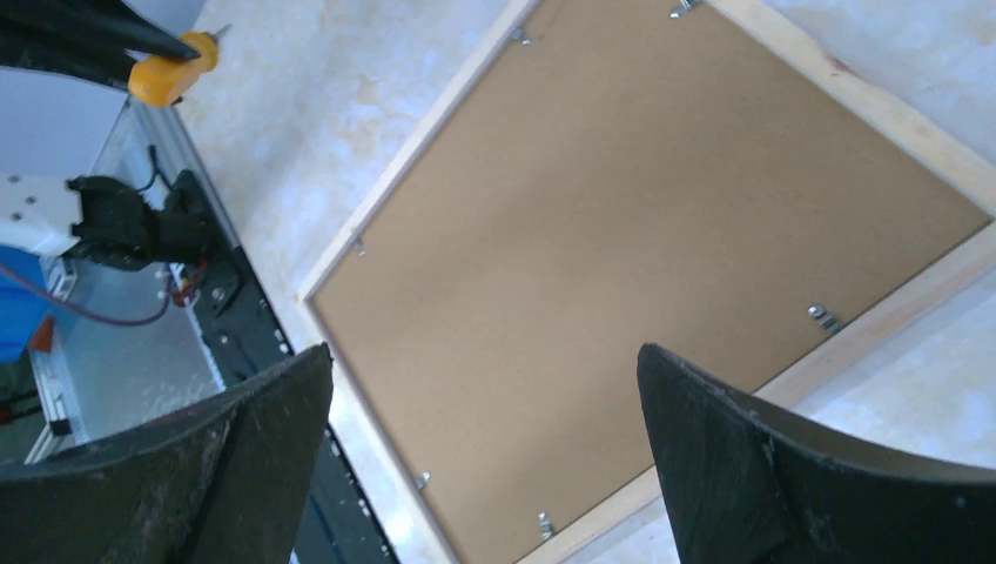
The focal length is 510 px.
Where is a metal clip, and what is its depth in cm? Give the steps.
Location: (818, 311)
Opposite edges: (810, 306), (839, 330)
Size in the image = sqrt((839 - 810)^2 + (330 - 306)^2) = 38 px
Actual size ≈ 2.0 cm
Distance = focal length * actual size / size in the image = 510 * 2.0 / 38 = 26.8 cm
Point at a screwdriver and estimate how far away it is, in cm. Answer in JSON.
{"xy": [160, 79], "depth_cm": 22.0}
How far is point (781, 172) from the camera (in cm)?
29.6
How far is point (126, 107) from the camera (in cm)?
74.8
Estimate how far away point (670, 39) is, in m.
0.333
